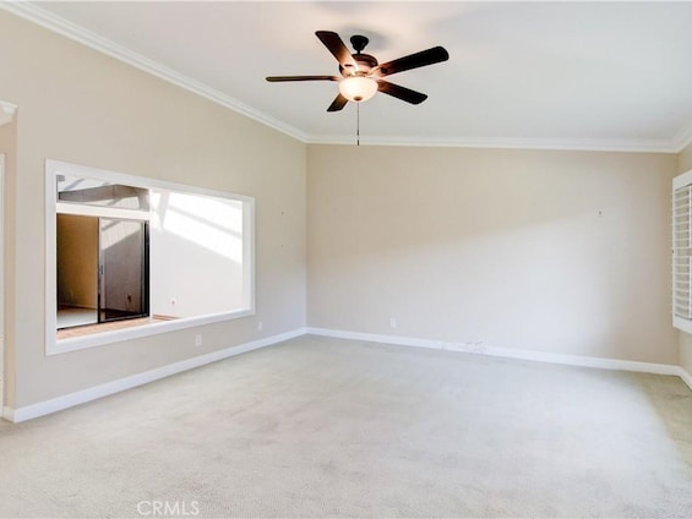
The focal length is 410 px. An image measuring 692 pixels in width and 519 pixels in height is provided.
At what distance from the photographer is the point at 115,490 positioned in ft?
7.27

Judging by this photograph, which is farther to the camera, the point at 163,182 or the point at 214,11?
the point at 163,182

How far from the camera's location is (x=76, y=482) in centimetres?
227

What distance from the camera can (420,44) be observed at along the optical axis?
3253 mm

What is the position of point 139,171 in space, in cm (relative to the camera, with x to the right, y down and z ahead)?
(-199, -84, 389)

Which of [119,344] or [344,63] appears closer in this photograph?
[344,63]

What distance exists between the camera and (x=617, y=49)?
3069 mm

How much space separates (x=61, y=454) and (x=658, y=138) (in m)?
6.44

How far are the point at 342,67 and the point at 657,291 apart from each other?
4518mm

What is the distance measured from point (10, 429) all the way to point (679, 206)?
6.39 meters

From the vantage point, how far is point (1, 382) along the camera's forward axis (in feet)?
10.2

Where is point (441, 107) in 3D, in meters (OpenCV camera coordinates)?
(1.03, -1.65, 4.53)

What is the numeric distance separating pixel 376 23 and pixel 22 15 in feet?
8.56

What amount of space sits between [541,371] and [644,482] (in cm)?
239

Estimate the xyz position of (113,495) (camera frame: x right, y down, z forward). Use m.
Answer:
(-1.25, 1.26, 2.17)

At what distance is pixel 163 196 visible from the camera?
322 inches

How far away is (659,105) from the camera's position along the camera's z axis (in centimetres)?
399

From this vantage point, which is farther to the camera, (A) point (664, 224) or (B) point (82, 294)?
(B) point (82, 294)

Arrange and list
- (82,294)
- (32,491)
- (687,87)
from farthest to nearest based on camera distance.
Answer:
(82,294) → (687,87) → (32,491)

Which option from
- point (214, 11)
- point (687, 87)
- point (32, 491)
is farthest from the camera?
point (687, 87)

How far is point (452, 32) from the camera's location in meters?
3.03

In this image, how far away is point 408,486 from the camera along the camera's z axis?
2349mm

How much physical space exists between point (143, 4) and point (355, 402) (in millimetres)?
3498
